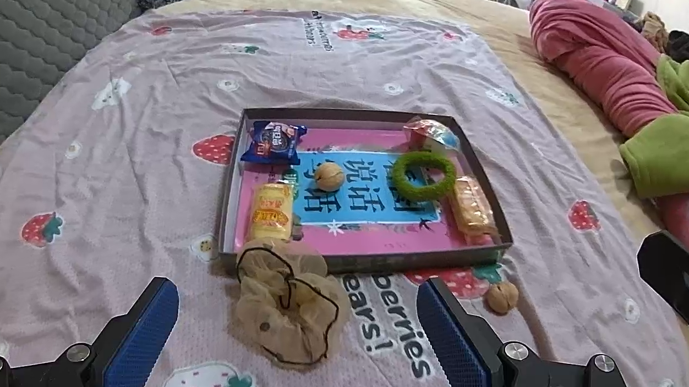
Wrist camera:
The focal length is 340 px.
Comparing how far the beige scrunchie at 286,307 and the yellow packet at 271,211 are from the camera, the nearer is the beige scrunchie.
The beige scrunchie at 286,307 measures 9 cm across.
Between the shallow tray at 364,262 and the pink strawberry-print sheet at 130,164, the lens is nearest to the shallow tray.
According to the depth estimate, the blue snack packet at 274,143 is 41 cm from the camera.
